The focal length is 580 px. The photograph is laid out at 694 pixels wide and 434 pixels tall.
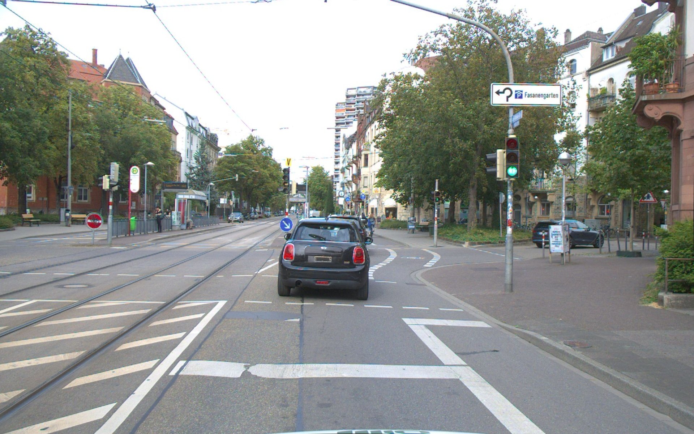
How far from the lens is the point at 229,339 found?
694 cm

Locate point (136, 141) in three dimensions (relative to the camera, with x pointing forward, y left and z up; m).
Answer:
(58.68, 21.79, 6.91)

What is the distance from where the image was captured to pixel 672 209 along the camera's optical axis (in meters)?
17.4

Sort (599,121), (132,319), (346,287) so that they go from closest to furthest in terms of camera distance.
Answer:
(132,319) → (346,287) → (599,121)

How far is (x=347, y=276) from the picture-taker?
10.0m

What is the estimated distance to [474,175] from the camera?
34077 millimetres

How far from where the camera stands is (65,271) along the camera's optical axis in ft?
46.7

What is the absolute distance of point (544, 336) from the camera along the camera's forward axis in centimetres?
755

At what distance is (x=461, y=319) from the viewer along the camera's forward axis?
915 cm

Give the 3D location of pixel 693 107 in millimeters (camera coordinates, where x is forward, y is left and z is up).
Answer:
(15603, -9098, 2694)

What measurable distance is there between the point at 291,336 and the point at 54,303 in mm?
4451

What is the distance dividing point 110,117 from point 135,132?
283cm

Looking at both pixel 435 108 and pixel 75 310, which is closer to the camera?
pixel 75 310

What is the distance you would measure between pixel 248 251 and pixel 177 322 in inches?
579

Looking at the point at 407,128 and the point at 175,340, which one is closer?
the point at 175,340

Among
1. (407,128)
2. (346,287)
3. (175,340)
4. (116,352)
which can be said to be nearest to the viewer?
(116,352)

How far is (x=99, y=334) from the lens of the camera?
7.21m

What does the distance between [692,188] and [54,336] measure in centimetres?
1539

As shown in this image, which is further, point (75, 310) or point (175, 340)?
point (75, 310)

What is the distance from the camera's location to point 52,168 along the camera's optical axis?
47741 mm

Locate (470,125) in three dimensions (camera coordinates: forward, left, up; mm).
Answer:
(31240, -6297, 4494)

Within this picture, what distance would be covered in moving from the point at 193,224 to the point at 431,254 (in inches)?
1063

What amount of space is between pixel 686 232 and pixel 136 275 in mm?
11713
